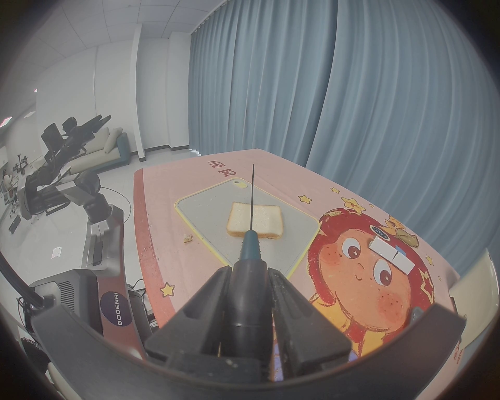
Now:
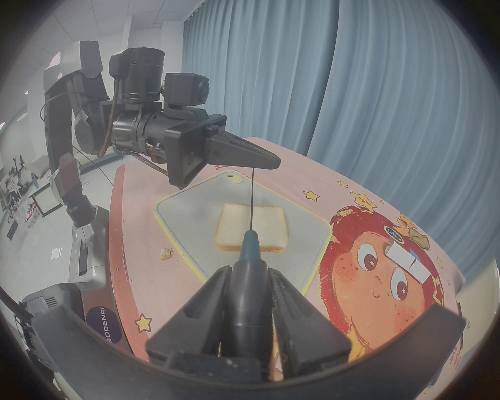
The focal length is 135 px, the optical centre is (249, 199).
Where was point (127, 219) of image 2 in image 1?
[152, 213]
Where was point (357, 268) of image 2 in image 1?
[341, 255]
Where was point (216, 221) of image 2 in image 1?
[227, 216]
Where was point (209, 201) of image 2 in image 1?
[220, 201]
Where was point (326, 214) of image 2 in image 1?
[316, 214]
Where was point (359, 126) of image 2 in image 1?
[355, 138]
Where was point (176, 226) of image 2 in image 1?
[195, 219]
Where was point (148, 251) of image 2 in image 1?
[172, 236]
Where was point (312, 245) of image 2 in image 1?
[302, 235]
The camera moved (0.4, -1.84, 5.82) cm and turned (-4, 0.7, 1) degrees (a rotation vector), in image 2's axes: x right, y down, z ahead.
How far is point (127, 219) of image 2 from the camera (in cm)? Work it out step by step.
In image 1: (152, 213)
Lens distortion: too large to triangulate
Depth ≈ 17.7 cm
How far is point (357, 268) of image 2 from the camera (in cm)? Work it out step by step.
In image 1: (341, 255)
Lens distortion: too large to triangulate
Depth ≈ 15.3 cm
